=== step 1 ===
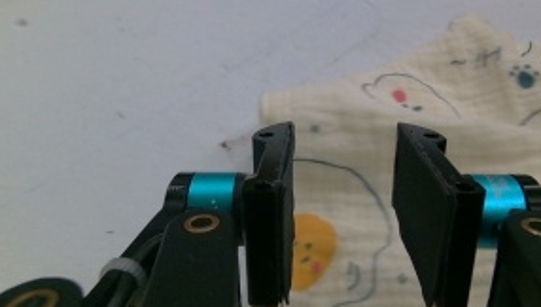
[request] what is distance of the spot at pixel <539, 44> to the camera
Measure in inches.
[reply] 10.9
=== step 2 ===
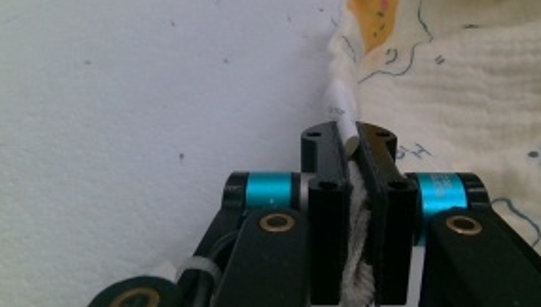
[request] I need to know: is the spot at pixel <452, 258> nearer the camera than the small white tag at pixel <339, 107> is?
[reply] Yes.
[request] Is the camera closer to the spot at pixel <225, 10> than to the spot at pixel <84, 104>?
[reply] No.
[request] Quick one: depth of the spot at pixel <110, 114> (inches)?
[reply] 6.2
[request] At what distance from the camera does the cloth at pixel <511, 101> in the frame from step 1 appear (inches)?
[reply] 9.2
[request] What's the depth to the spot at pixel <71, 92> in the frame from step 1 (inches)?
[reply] 8.9
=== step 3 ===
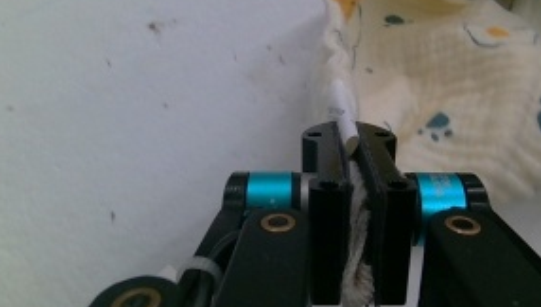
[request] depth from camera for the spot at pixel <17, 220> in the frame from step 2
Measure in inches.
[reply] 5.4
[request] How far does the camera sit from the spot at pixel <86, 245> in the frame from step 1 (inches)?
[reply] 6.9
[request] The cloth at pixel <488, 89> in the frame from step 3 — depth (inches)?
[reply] 6.0
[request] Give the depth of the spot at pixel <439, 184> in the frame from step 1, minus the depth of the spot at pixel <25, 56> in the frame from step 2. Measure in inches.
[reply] -3.7
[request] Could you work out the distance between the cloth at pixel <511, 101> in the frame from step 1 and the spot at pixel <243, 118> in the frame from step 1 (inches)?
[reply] 6.3
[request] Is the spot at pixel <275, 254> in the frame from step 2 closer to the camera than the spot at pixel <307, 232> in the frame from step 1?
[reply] Yes.
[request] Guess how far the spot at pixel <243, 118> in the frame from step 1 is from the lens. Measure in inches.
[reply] 8.7
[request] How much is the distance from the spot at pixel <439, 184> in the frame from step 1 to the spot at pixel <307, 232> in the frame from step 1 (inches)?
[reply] 4.4
